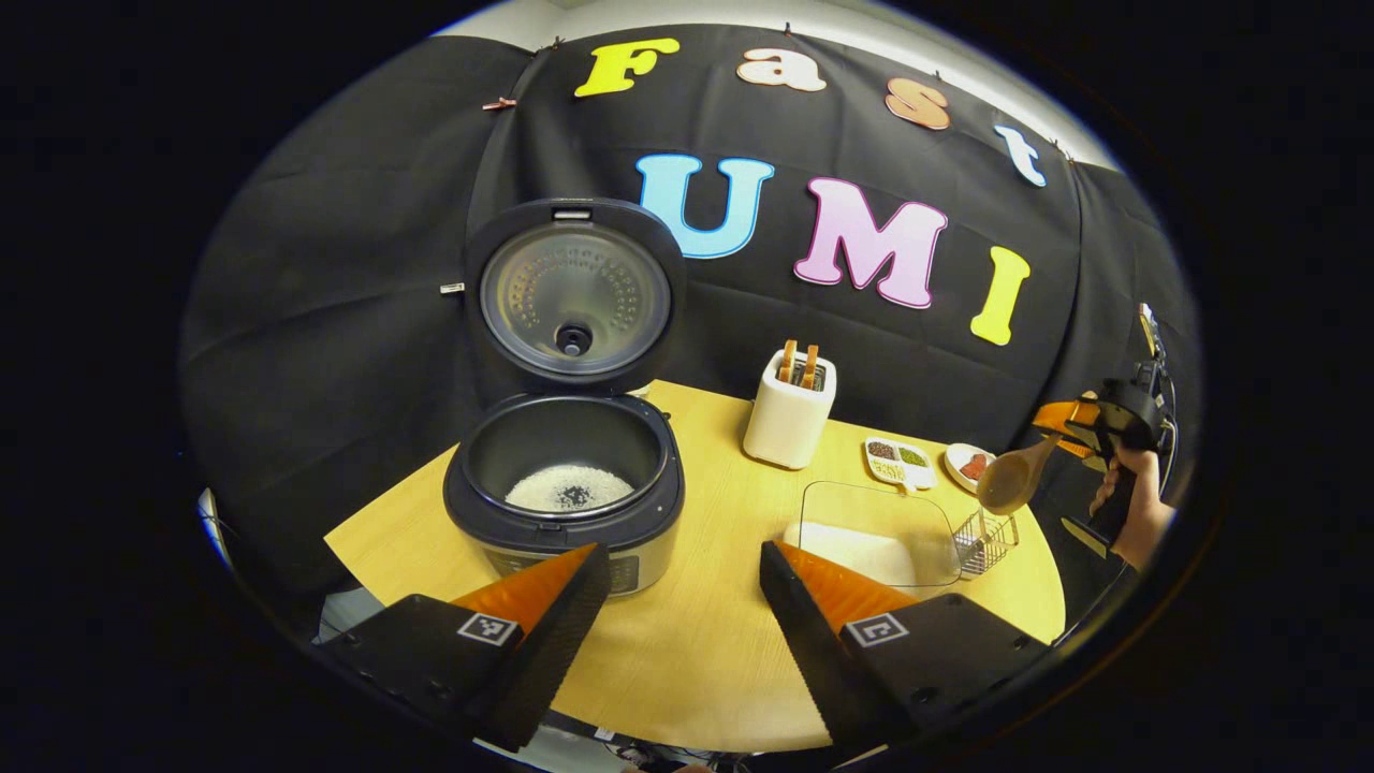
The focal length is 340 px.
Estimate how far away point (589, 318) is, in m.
0.35
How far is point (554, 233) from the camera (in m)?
0.27
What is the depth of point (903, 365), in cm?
69.4
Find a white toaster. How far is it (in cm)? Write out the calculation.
Position in the image: (790, 410)
Edges: (754, 398), (826, 419)
Span in the image = sqrt((826 - 754)^2 + (419 - 398)^2) = 75 px
True span ≈ 11.9 cm
Distance = focal length * true span / span in the image = 340 * 11.9 / 75 = 53.9 cm
